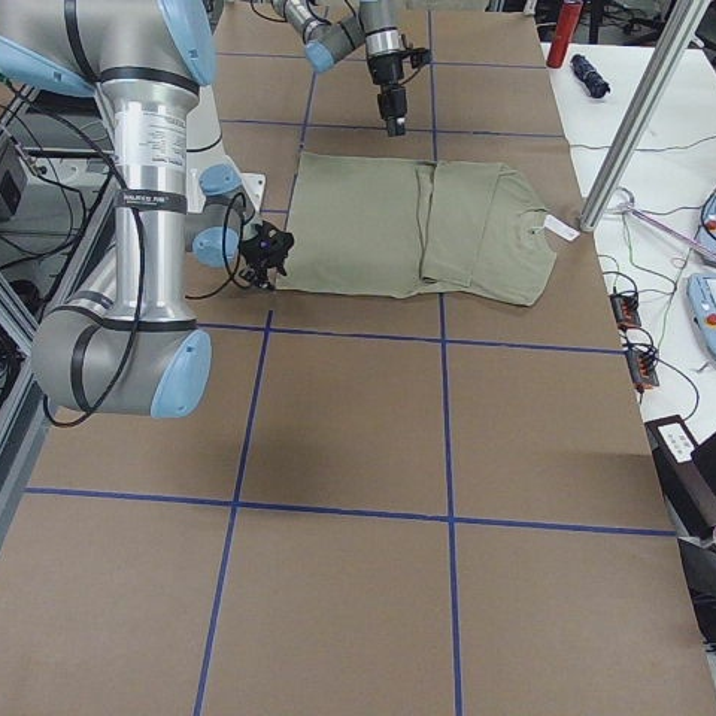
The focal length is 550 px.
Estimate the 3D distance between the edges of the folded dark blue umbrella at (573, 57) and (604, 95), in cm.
24.8
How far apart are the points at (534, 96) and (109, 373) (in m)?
1.700
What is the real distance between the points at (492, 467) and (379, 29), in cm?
97.8
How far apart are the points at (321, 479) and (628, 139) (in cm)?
98.8
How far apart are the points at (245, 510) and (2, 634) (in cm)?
42.7
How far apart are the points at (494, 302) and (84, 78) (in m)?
0.947
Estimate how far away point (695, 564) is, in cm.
102.1
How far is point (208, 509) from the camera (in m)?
1.014
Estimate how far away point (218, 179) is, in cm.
103.3
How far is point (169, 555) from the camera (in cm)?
96.9
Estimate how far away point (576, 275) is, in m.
1.350
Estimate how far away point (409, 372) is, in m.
1.189
